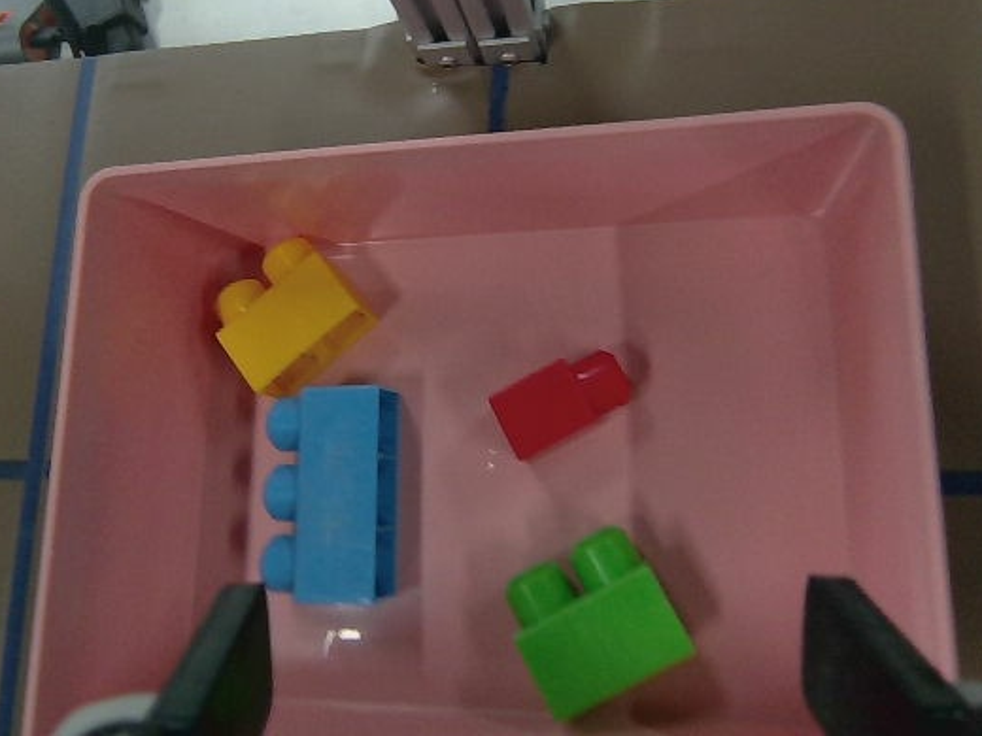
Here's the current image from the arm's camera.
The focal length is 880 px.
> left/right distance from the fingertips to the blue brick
0.069m left
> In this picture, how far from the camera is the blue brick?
0.388m
